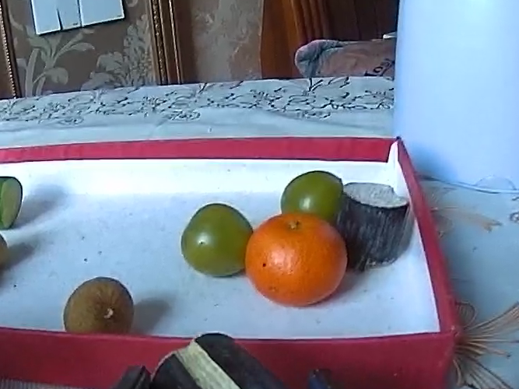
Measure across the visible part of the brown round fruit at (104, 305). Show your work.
Real size ≈ 2.8 cm
Edges: (65, 305), (133, 305)
Apparent size = 133 − 65 = 68 px
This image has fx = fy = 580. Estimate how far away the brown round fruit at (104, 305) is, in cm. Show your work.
Depth = focal length × real size ÷ apparent size = 580 × 2.8 ÷ 68 = 23.9 cm
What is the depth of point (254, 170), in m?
0.35
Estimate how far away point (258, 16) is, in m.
1.26
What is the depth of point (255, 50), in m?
1.28
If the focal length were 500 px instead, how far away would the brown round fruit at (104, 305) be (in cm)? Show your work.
Depth = focal length × real size ÷ apparent size = 500 × 2.8 ÷ 68 = 20.6 cm
